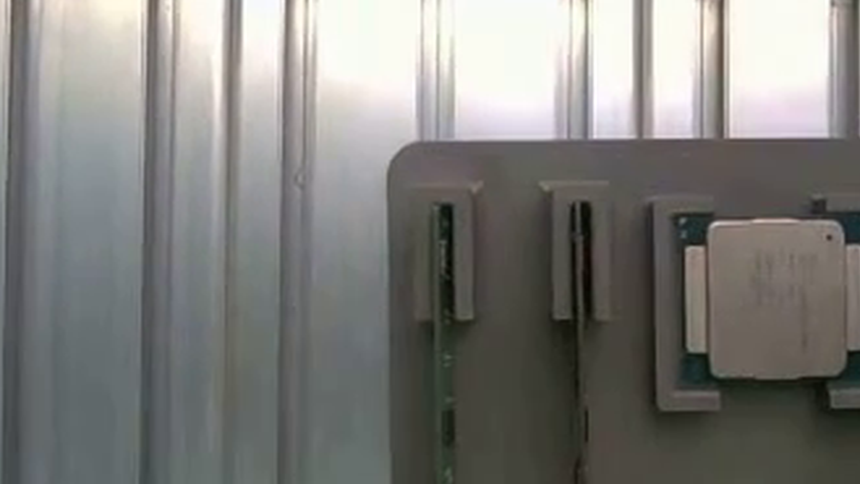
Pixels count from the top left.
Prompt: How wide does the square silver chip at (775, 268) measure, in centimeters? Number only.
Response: 3.7

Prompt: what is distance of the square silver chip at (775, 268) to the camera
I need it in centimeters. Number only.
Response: 27.8

